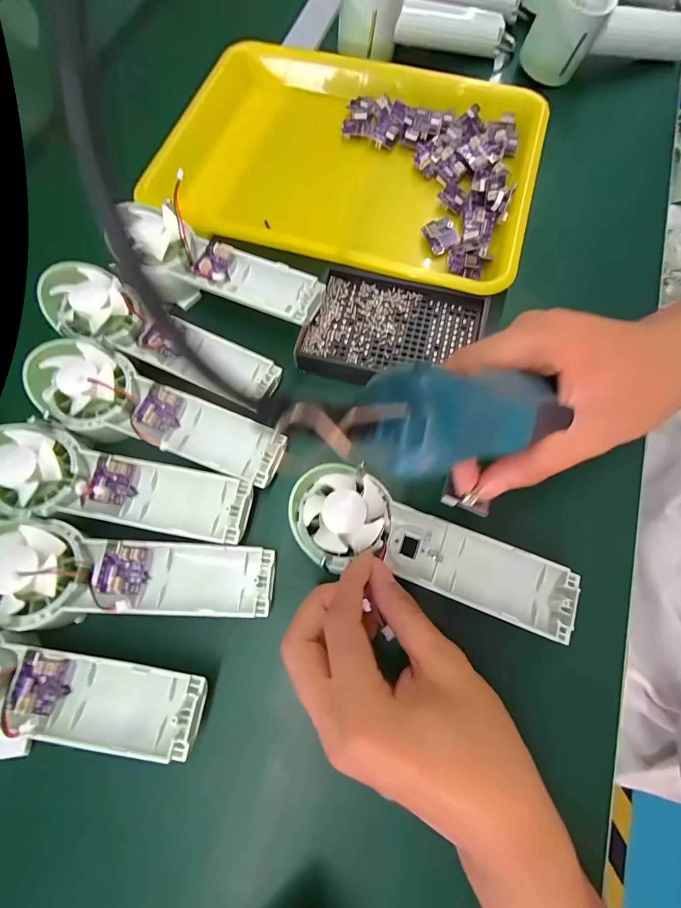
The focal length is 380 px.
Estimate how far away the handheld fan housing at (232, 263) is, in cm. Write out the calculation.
Edge pixels: (119, 206), (320, 303)
Physical size ≈ 18.1 cm
Size in pixels = √((320 - 119)² + (303 - 206)²) = 223 px
Distance = focal length · physical size / size in pixels = 380 · 18.1 / 223 = 30.8 cm
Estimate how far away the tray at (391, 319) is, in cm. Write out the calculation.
Edge pixels: (318, 306), (476, 340)
Physical size ≈ 12.9 cm
Size in pixels = √((476 - 318)² + (340 - 306)²) = 162 px
Distance = focal length · physical size / size in pixels = 380 · 12.9 / 162 = 30.3 cm
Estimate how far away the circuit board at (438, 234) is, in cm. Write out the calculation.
Edge pixels: (431, 220), (447, 253)
Physical size ≈ 3.2 cm
Size in pixels = √((447 - 431)² + (253 - 220)²) = 37 px
Distance = focal length · physical size / size in pixels = 380 · 3.2 / 37 = 32.9 cm
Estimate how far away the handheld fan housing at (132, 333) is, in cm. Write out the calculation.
Edge pixels: (36, 283), (279, 377)
Physical size ≈ 19.9 cm
Size in pixels = √((279 - 36)² + (377 - 283)²) = 261 px
Distance = focal length · physical size / size in pixels = 380 · 19.9 / 261 = 29.0 cm
